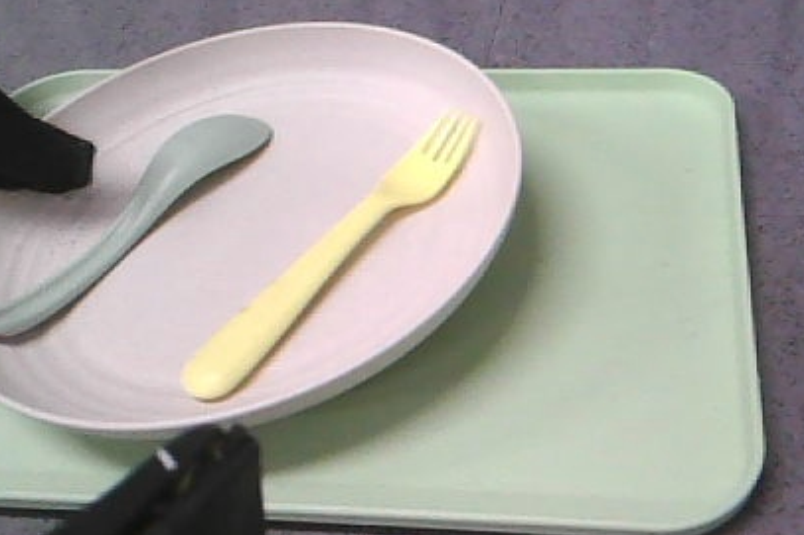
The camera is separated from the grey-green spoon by 46 cm.
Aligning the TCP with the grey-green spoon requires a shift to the left.
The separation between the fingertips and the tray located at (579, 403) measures 23 cm.
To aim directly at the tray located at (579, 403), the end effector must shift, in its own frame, down.
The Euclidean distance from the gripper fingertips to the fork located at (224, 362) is 28 cm.
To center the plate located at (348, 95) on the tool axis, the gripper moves 10 cm to the left and 4 cm down.
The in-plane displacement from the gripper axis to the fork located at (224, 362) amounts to 12 cm to the left and 11 cm down.
